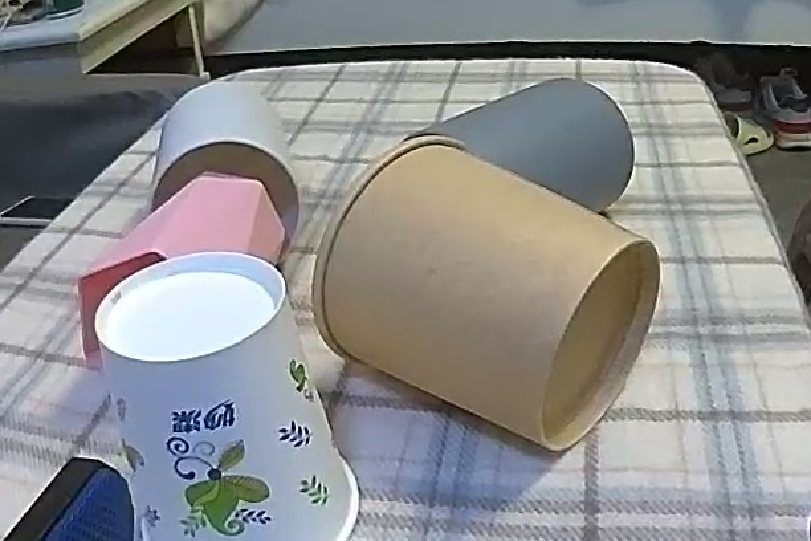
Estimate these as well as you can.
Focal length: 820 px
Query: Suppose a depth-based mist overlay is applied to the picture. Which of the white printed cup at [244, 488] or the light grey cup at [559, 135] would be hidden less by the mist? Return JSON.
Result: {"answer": "the white printed cup"}
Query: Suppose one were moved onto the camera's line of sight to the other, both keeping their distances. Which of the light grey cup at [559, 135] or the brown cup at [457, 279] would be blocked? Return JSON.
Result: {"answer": "the light grey cup"}
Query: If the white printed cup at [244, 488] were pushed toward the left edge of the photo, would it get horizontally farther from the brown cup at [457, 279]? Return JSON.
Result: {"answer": "yes"}
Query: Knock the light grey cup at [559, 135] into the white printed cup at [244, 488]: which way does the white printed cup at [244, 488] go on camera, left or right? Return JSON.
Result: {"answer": "left"}
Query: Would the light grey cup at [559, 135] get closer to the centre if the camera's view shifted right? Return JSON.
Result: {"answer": "yes"}
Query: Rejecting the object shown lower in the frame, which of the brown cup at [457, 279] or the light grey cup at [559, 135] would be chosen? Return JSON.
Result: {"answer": "the light grey cup"}
